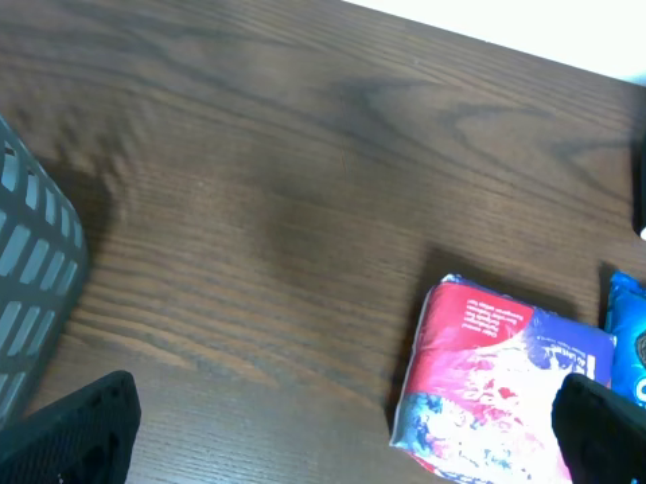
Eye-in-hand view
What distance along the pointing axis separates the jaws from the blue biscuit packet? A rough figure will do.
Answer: Something like 0.21 m.
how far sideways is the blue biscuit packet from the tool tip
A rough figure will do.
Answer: Just about 0.23 m to the right.
